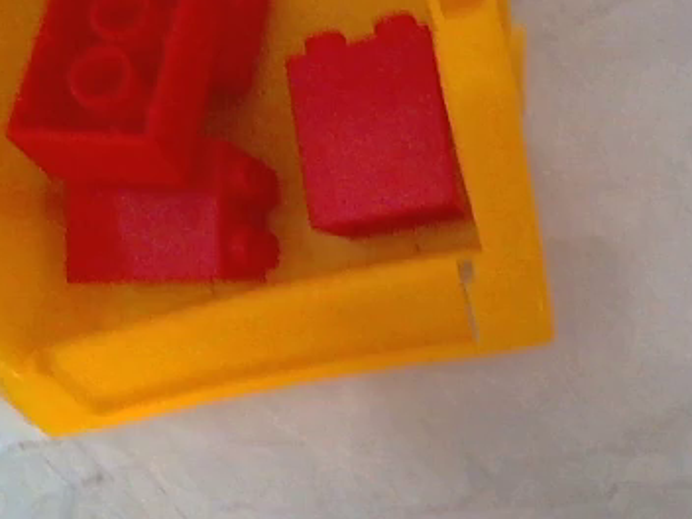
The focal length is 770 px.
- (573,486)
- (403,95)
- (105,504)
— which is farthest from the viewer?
(105,504)

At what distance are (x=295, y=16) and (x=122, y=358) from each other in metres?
0.10

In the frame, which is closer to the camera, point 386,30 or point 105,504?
point 386,30

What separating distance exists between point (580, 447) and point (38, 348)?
0.13 metres

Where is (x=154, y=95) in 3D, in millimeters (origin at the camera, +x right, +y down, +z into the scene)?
(-37, -32, 150)

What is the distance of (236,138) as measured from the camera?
203 mm

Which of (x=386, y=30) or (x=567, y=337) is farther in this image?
(x=567, y=337)

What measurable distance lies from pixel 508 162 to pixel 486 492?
98mm

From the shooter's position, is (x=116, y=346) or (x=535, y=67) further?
(x=535, y=67)

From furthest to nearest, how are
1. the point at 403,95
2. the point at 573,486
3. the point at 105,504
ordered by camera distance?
the point at 105,504 → the point at 573,486 → the point at 403,95

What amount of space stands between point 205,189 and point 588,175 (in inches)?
3.53

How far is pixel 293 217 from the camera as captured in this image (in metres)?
0.20

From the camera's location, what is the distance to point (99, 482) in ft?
0.71

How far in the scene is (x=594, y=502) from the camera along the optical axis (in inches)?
7.12

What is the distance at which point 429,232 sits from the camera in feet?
0.60

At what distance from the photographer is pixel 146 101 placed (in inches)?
6.18

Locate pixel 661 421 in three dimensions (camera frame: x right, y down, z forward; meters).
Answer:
(0.073, 0.038, 0.178)

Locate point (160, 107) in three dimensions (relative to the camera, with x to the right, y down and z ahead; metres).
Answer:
(-0.036, -0.029, 0.150)

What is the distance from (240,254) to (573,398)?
0.280 feet

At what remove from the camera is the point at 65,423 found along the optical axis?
176mm

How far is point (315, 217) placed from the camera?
0.17m

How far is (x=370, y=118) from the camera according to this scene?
162mm
